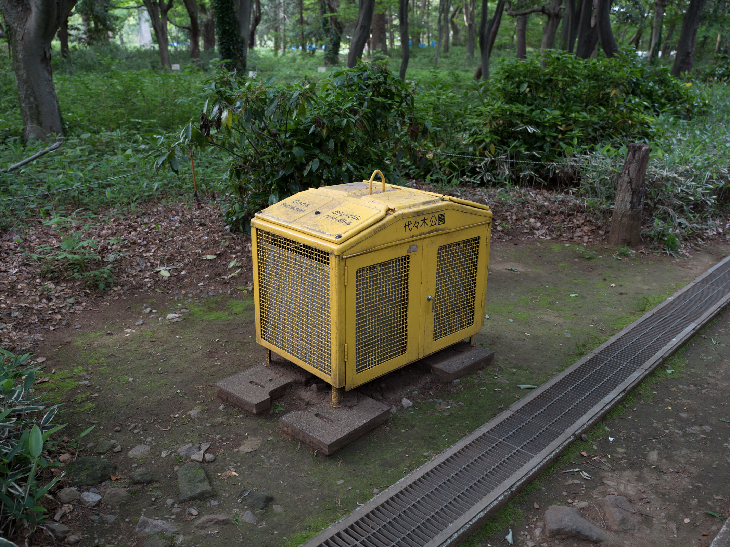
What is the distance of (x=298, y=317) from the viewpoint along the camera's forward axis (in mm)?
3548

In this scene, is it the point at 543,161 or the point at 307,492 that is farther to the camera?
the point at 543,161

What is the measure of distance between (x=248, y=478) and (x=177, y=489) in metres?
0.38

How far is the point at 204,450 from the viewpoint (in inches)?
126

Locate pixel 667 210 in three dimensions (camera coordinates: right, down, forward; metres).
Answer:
(4.30, -0.90, 7.38)

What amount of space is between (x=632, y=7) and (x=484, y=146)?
77.2ft

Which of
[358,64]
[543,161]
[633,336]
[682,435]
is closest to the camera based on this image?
[682,435]

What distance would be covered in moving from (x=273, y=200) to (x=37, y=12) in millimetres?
7024

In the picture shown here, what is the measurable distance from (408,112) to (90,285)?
392 centimetres

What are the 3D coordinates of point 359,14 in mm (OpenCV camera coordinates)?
(-111, -5370, 10870)

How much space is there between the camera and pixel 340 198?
3579 mm

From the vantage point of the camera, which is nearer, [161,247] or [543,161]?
[161,247]

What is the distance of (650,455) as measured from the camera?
10.5 ft

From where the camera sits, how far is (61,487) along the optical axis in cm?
282

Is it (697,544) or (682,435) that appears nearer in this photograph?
(697,544)

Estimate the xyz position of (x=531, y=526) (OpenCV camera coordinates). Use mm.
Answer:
(852, 1298, 2672)

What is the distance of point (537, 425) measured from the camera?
3.45m

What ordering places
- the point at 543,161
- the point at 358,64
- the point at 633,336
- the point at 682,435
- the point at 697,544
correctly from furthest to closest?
the point at 543,161
the point at 358,64
the point at 633,336
the point at 682,435
the point at 697,544

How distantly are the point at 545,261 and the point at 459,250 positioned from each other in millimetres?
3213

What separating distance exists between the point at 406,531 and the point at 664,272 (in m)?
5.19

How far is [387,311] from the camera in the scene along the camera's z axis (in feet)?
11.5

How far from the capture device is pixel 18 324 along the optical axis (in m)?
4.56

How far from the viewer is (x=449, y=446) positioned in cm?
326
